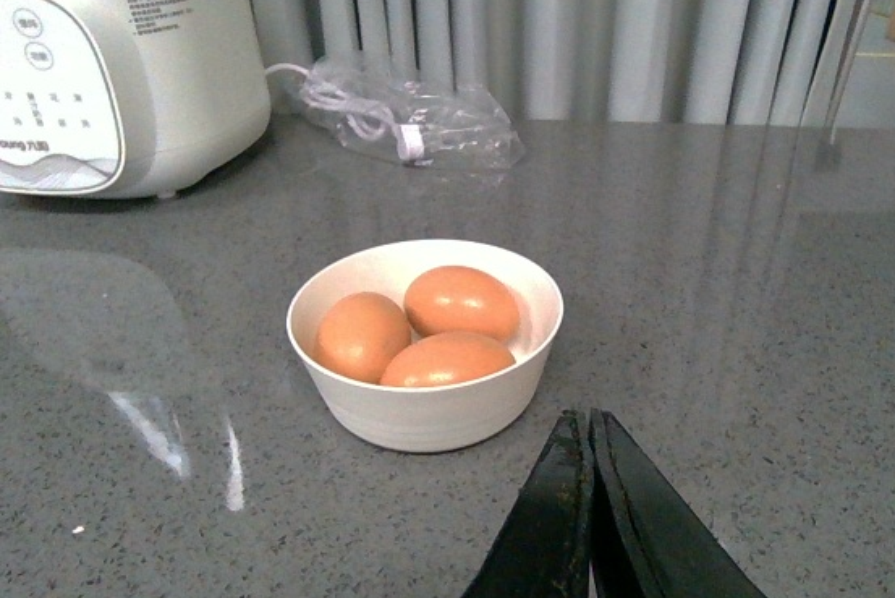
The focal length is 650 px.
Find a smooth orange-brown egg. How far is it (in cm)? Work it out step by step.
Location: (450, 357)
Opposite edges: (383, 371), (505, 346)
Size in pixels = sqrt((505 - 383)^2 + (371 - 346)^2) = 125 px
Physical size: about 5.1 cm
Distance from the camera = focal length * physical size / size in pixels = 650 * 5.1 / 125 = 26.5 cm
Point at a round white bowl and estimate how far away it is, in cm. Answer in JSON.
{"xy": [450, 415], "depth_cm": 24.5}
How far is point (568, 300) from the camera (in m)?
0.376
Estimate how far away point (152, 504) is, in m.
0.245
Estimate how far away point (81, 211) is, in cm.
46.9
